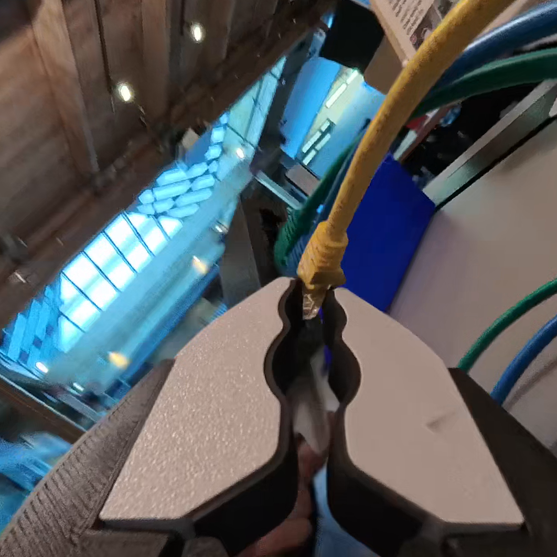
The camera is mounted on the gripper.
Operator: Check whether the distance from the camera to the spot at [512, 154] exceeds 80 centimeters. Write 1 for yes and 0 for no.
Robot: 0
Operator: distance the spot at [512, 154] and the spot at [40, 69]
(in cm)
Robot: 455.5 centimeters.
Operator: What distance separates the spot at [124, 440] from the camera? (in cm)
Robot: 7.6 centimeters.
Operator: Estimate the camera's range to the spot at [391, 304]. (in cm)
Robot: 47.9 centimeters.
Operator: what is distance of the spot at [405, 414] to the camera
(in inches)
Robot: 3.1 inches.
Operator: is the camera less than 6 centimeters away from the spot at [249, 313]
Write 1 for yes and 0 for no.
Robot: 0
